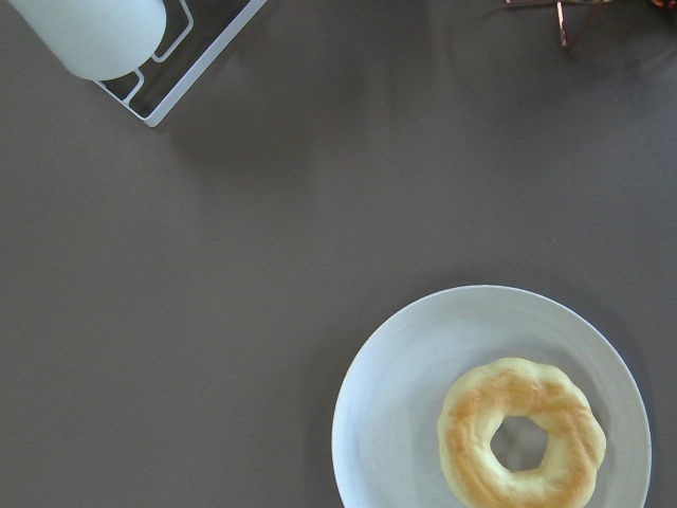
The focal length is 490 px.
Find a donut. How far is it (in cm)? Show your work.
Pixel: (504, 388)
Opposite edges: (437, 432), (603, 432)
Size in pixels = 603 - 437 = 166 px
Physical size ≈ 9.7 cm
Distance from the camera = focal length * physical size / size in pixels = 490 * 9.7 / 166 = 28.6 cm
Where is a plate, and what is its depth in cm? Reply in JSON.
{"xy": [459, 328], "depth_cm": 32.8}
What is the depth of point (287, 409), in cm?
33.5
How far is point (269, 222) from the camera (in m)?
0.356
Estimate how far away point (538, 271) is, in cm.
33.6
